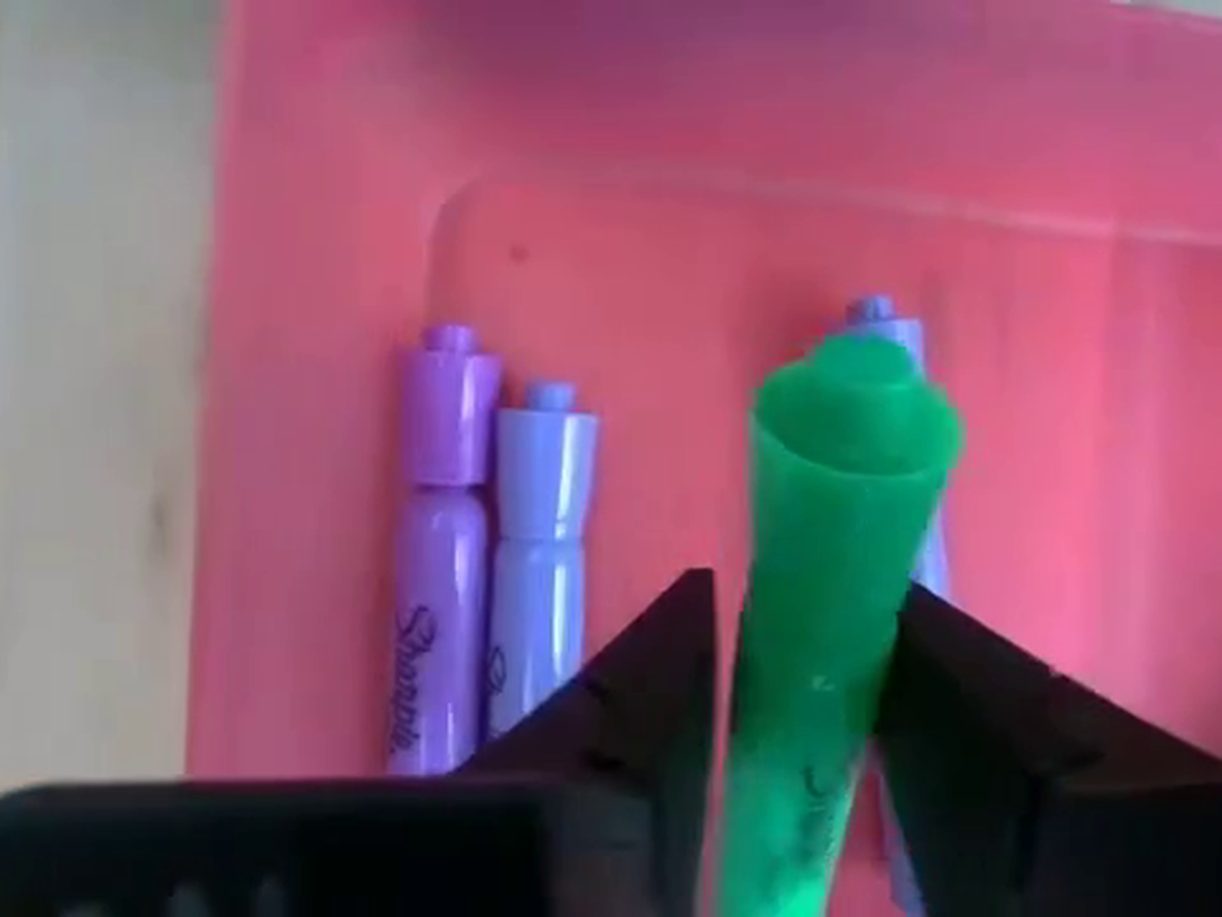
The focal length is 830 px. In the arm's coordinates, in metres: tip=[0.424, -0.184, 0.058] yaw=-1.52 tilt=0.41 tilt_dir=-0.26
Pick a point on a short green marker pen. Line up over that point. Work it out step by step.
Short green marker pen: pixel (826, 592)
Going straight down, the gripper lands at: (798, 597)
Error right in the image ≈ -0.005 m, ignoring height (the point only appears right of the landing spot because of the viewpoint)
Error up in the image ≈ 0.005 m
Image right, in the arm's axes = (cos(yaw), sin(yaw)) = (cos(-1.52), sin(-1.52)) = (0.051, -0.999)
Image up, in the arm's axes = (-sin(yaw), cos(yaw)) = (0.999, 0.051)
Move = error right × image right + error up × image up = -0.005 × (0.051, -0.999) + 0.005 × (0.999, 0.051) = (0.005, 0.005) m
Goal = tip + move = (0.424, -0.184) + (0.005, 0.005) = (0.429, -0.179) m
Length of the move = √(0.005² + 0.005²) = 0.007 m
Already lined up (within 0.02 m)? 0.007 < 0.02, so yes
